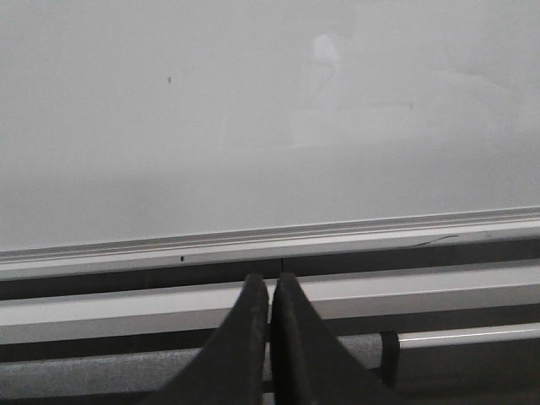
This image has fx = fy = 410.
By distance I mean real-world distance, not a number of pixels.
[request] Quick check: how far is the point at [279, 367] from the point at [386, 175]?
[reply] Just about 5.5 inches.
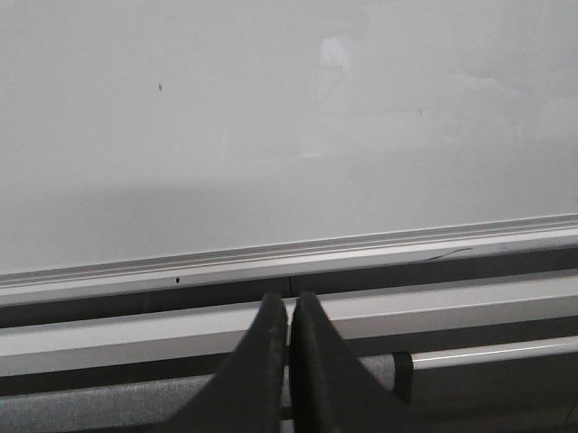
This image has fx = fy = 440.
[request] Quick check: how far is the point at [563, 62] from the point at [420, 372]?
[reply] Just about 8.1 inches.
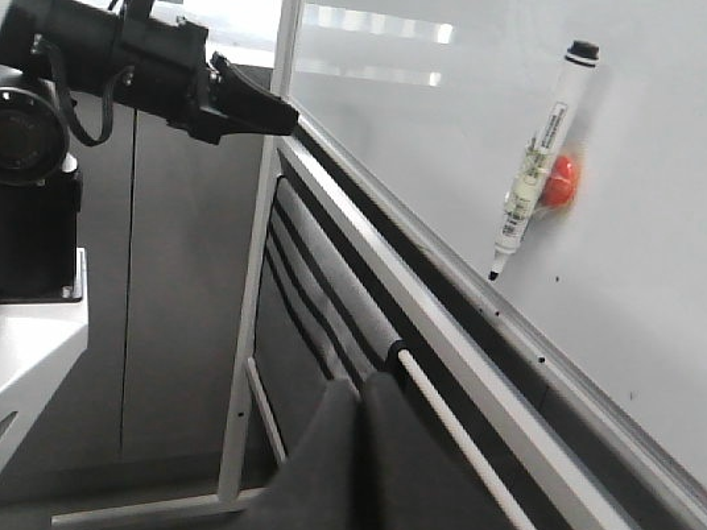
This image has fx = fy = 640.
[request] Quick check: how far is the point at [372, 306] from the point at [426, 95]?
[reply] Just about 7.9 inches.
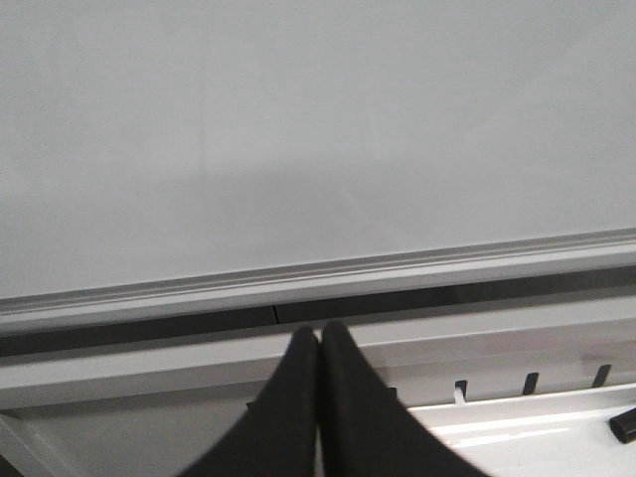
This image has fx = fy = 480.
[request] Quick check: how far is the point at [608, 214] from the point at [148, 276]?
[reply] Just about 8.8 inches.
